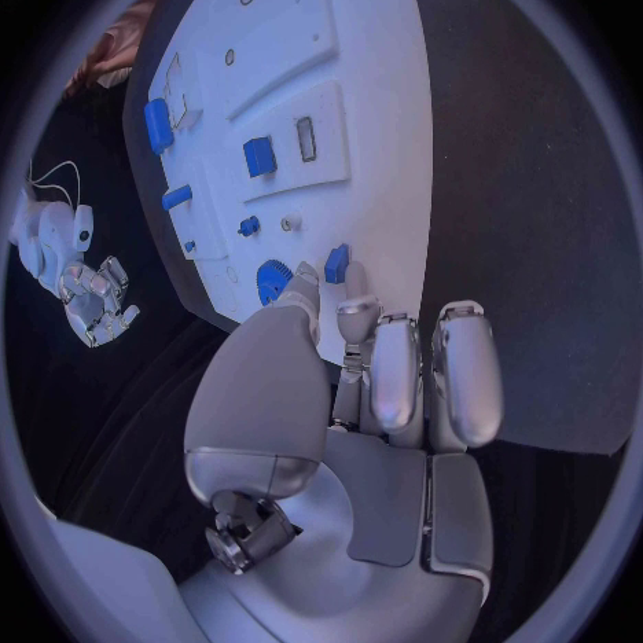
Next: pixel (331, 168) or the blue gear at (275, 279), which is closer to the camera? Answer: Pixel (331, 168)
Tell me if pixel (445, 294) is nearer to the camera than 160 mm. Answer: Yes
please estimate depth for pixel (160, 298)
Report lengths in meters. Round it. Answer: 0.74 m
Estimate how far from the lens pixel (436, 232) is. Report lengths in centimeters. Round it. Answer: 10 cm
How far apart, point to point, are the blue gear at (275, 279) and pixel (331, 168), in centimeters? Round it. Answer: 10 cm
